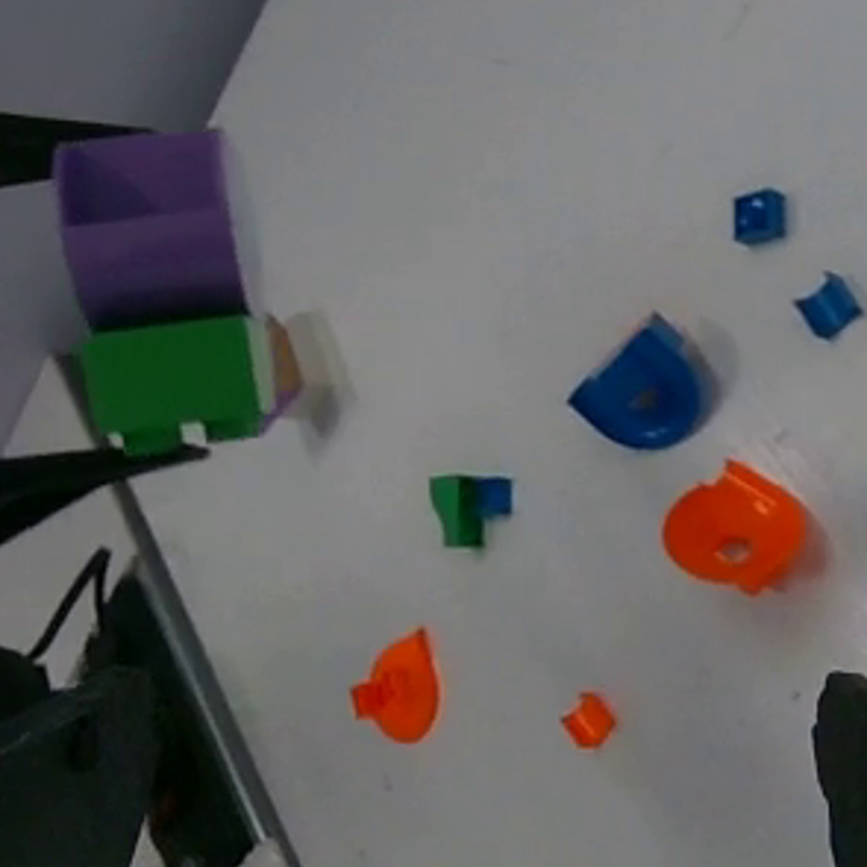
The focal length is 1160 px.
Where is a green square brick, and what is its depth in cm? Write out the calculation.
Position in the image: (183, 371)
Endpoints: (90, 398), (252, 373)
Apparent size = sqrt((252 - 90)**2 + (398 - 373)**2) = 164 px
Physical size ~ 3.2 cm
Depth = focal length * physical size / apparent size = 1160 * 3.2 / 164 = 22.6 cm
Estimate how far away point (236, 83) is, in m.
0.662
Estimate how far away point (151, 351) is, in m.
0.222
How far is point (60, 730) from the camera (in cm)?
11.9
